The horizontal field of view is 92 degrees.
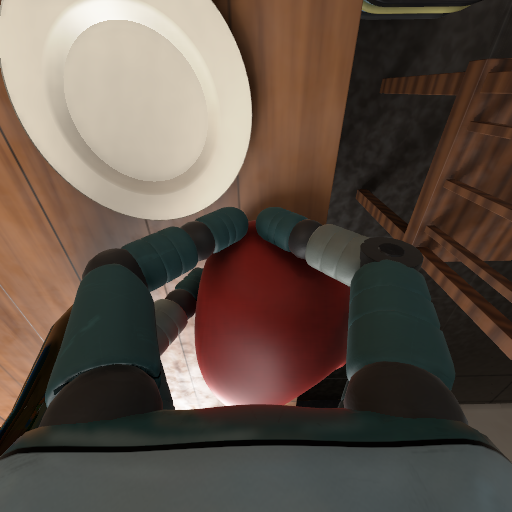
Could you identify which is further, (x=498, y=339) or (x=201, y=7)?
(x=498, y=339)

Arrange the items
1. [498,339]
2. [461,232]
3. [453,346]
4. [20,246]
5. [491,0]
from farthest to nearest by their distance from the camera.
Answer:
[453,346], [491,0], [461,232], [498,339], [20,246]

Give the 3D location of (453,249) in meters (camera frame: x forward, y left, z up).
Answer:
(0.605, -0.485, 0.016)

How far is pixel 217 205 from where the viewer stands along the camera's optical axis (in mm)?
326

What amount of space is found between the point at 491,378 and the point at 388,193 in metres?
2.135

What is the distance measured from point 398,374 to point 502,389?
328.5cm

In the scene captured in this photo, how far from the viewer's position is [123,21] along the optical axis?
0.221 metres

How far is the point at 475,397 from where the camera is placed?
2.274 metres

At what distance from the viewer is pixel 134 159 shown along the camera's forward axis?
0.287m

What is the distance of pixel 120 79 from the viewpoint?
24.5 centimetres

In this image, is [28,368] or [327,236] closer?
[327,236]

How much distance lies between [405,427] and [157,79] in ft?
1.031

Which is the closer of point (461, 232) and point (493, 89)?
point (493, 89)

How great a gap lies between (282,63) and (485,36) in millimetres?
1134

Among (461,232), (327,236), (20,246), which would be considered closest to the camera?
(327,236)

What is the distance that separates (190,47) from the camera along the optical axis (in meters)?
0.227

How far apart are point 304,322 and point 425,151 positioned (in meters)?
1.290

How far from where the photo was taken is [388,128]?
1.009m

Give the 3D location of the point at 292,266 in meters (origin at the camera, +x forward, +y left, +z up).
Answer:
(0.104, -0.015, -0.004)

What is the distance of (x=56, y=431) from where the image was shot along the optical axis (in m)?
0.033

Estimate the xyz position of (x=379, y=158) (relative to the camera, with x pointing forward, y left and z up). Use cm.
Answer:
(107.4, -53.9, 42.5)

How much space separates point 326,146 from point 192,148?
155 millimetres

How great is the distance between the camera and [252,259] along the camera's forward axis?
4.05 inches
